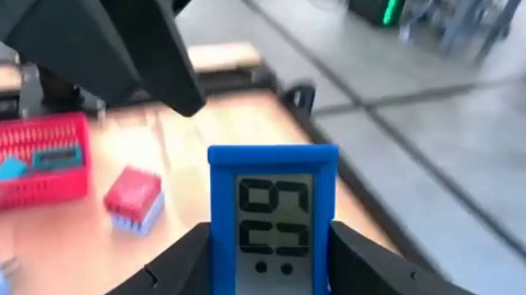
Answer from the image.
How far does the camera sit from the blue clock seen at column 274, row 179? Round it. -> The camera is 10 cm from the blue clock seen at column 274, row 179.
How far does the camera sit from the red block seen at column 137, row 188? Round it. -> The camera is 41 cm from the red block seen at column 137, row 188.
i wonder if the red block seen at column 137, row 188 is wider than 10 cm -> no
